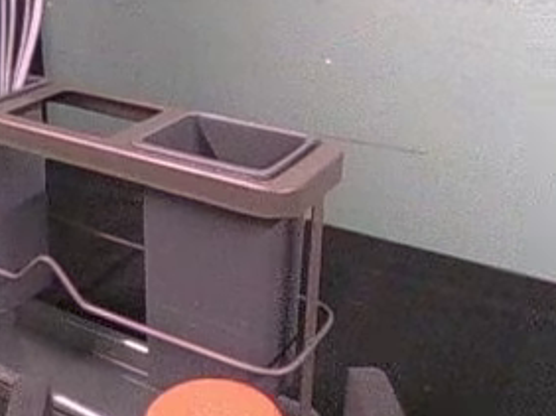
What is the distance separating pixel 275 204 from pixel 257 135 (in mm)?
59

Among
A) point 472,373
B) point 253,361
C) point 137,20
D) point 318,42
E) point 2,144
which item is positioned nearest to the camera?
point 253,361

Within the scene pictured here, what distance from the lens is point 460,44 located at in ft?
2.677

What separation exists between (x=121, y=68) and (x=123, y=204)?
0.410 m

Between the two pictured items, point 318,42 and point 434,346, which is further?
point 318,42

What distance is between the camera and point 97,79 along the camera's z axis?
1.028 meters

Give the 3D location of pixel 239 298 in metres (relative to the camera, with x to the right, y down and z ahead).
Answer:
(-0.016, 0.036, 0.324)

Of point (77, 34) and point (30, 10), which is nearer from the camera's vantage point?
point (30, 10)

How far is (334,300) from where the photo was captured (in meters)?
0.528

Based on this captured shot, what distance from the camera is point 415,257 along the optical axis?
0.574 metres

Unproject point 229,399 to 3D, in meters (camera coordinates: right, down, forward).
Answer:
(-0.010, 0.038, 0.163)

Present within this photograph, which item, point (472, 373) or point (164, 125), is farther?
point (472, 373)

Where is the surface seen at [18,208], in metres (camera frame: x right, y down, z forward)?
(-0.135, 0.001, 0.395)

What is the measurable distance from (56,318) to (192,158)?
7.97 inches

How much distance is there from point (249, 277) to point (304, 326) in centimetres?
3.5

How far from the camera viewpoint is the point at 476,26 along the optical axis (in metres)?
0.802

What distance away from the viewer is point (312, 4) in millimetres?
860

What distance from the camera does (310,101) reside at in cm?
91.1

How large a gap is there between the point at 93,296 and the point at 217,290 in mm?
217

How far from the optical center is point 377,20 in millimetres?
840

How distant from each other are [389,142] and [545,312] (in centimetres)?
39.5

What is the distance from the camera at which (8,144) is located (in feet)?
1.116

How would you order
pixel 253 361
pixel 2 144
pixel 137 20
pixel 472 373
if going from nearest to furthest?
pixel 253 361 < pixel 2 144 < pixel 472 373 < pixel 137 20
